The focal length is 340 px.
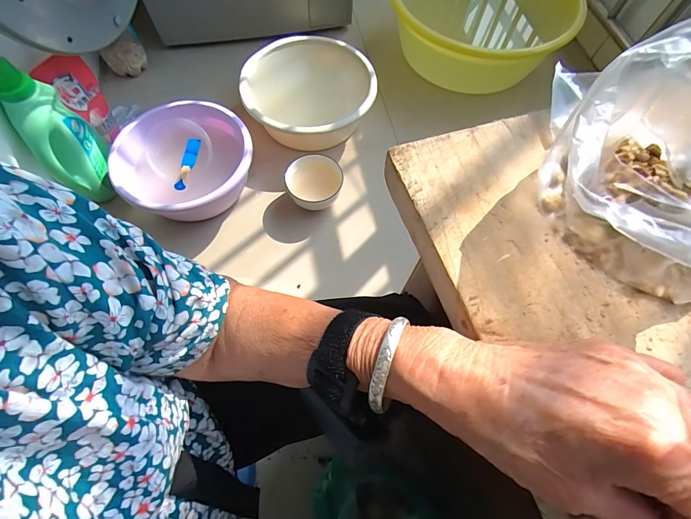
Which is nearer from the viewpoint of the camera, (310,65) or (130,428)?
(130,428)

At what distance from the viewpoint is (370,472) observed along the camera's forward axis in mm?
564

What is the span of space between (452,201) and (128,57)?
111.6cm

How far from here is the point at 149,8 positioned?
4.069 feet

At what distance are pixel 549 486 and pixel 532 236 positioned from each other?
14.7 centimetres

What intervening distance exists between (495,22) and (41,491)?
1.942 m

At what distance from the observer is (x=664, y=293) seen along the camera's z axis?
215 mm

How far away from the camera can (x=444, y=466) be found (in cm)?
57.1

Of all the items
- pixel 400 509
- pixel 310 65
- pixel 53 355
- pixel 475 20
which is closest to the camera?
pixel 53 355

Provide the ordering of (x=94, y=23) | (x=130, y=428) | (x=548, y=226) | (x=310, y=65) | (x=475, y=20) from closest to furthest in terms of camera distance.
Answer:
(x=130, y=428), (x=548, y=226), (x=94, y=23), (x=310, y=65), (x=475, y=20)

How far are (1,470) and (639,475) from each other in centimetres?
27.3

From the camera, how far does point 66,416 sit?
6.74 inches

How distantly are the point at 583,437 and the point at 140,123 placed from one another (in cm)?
94.0

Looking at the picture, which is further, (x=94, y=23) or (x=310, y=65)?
(x=310, y=65)

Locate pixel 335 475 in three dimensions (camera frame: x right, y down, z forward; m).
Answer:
(-0.017, 0.358, 0.567)

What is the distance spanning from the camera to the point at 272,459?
2.067 ft

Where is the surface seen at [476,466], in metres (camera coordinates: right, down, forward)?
(0.214, 0.337, 0.557)

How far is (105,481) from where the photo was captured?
0.677 ft

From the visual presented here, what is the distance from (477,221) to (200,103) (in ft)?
2.579

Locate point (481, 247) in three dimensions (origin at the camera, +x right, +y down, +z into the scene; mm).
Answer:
(90, -8, 225)

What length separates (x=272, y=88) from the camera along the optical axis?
0.876m

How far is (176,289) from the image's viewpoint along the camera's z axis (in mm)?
232
